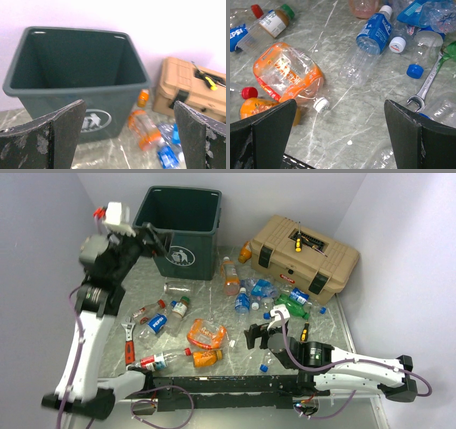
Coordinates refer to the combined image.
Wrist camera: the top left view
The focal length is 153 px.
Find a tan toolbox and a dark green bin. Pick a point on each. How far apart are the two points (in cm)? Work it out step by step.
Tan toolbox: pixel (205, 91), depth: about 62.4 cm
Dark green bin: pixel (75, 91), depth: about 32.1 cm
Difference across the image: about 41.6 cm
Depth difference = 62.4 - 32.1 = 30.3 cm
Straight-line distance = sqrt(difference across the image^2 + depth difference^2) = sqrt(41.6^2 + 30.3^2) = 51.5 cm
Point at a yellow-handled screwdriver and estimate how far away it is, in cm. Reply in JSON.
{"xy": [209, 81], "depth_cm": 63.7}
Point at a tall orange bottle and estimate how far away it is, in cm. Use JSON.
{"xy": [143, 129], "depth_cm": 56.7}
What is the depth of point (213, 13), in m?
0.674
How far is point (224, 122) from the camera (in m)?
0.666
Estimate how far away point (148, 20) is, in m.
0.586
